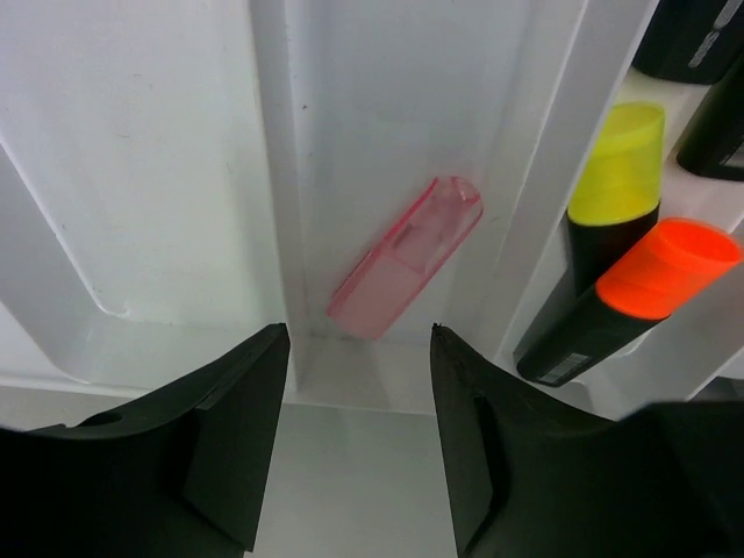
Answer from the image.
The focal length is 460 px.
Would the hand remain short of the pink highlighter at pixel (396,270) following a 0.6 inches forward move along its axis? (Y/N)
Y
How far away does the orange highlighter at pixel (682,255) sit from the point where this was shot? Give it in inches. No need to be exact.
5 inches
How far to the left or right of where the gripper is pointing is the orange highlighter at pixel (682,255)? Give it in inches. No need to be exact.
4 inches right
Would you say the pink highlighter at pixel (396,270) is left or right of the gripper?
Right
